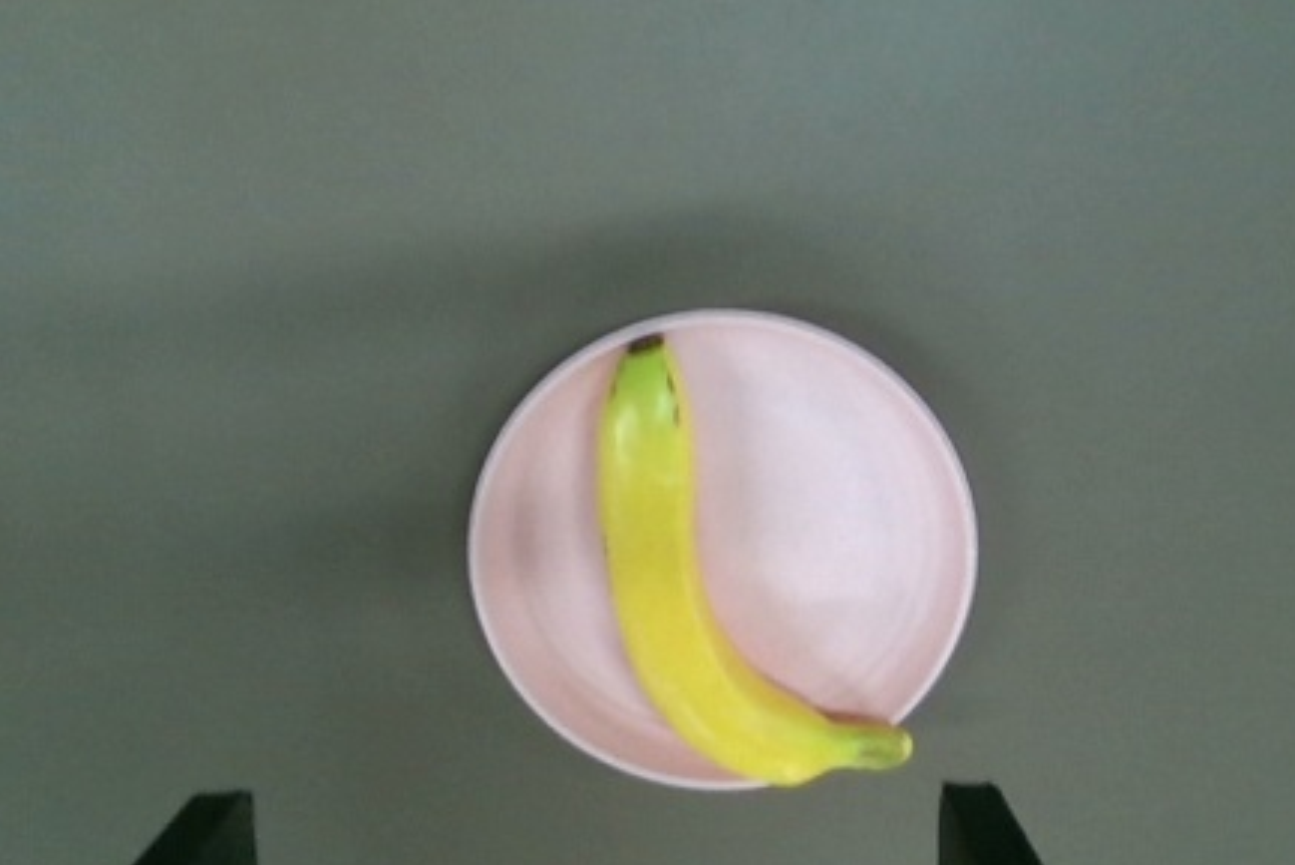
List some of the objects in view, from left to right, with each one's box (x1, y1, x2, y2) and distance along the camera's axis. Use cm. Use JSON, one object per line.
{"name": "pink plate", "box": [470, 311, 978, 790], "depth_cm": 46.2}
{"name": "yellow banana", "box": [598, 335, 912, 784], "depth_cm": 45.2}

